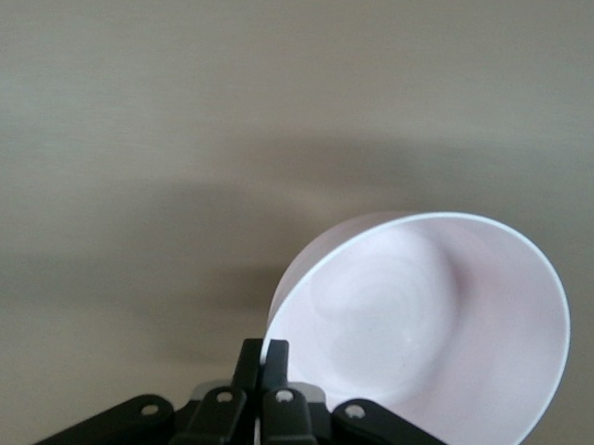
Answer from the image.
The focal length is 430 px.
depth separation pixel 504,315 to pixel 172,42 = 5.2 cm
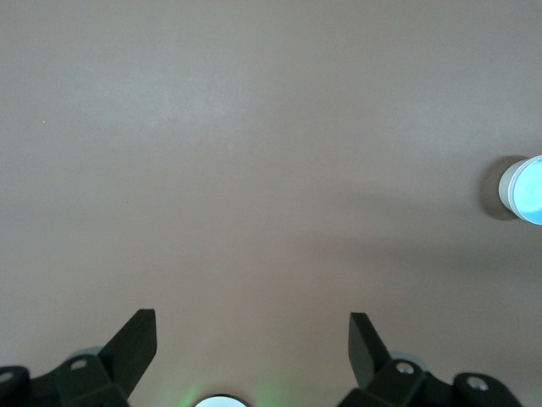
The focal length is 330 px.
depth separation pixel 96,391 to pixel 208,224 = 54.2 cm
